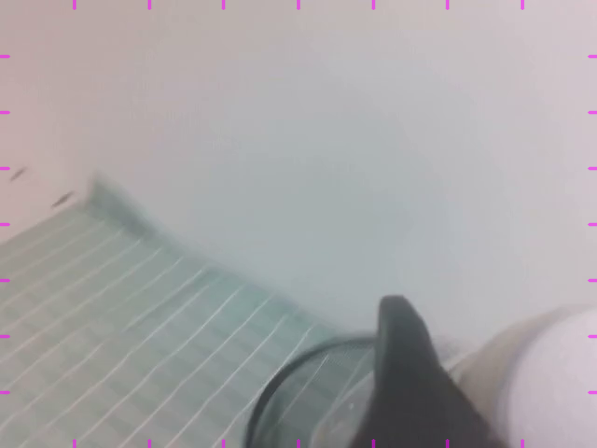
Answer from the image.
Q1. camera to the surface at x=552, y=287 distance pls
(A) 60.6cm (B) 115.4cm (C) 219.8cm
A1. A

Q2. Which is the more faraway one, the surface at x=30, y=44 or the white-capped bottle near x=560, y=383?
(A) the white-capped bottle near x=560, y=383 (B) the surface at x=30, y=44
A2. B

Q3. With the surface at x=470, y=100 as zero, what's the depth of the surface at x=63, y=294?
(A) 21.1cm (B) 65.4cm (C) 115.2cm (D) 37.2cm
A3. D

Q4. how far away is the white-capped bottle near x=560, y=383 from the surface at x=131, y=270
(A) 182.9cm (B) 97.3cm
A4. B

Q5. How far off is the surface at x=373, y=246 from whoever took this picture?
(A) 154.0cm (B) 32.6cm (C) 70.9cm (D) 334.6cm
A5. C

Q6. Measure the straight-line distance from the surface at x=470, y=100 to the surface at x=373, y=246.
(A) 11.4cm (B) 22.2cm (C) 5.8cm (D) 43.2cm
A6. B

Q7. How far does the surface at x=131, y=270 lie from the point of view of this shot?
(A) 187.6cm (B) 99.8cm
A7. B

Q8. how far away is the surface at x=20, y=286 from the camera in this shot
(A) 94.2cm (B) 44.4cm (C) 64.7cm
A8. A

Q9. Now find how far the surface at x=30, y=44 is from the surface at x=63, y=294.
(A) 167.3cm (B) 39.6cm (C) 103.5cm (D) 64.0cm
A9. B

